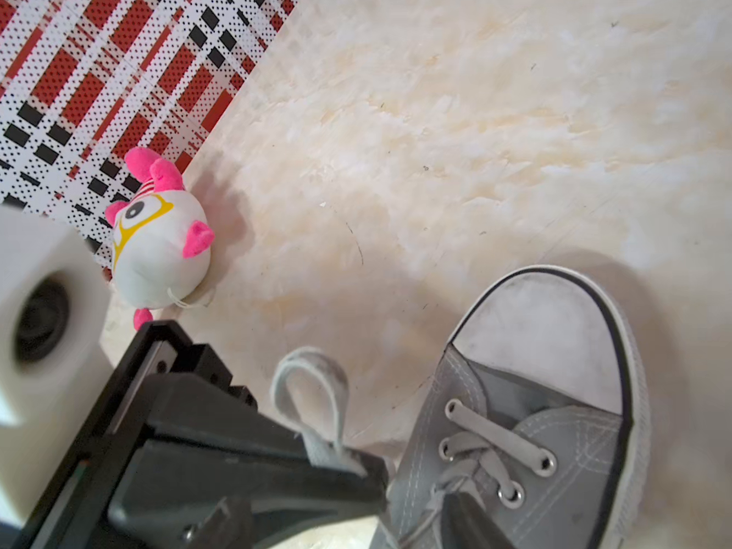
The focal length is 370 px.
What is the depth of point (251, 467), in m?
0.115
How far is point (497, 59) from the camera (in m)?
0.284
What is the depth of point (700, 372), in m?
0.153
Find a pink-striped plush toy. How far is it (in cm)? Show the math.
Location: (164, 235)
Edge pixels: (113, 249), (202, 207)
Apparent size = sqrt((202 - 113)^2 + (249 - 207)^2) = 98 px
Real size ≈ 9.3 cm
Distance from the camera = focal length * real size / apparent size = 370 * 9.3 / 98 = 35.1 cm
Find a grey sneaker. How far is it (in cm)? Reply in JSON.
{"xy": [530, 434], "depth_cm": 14.3}
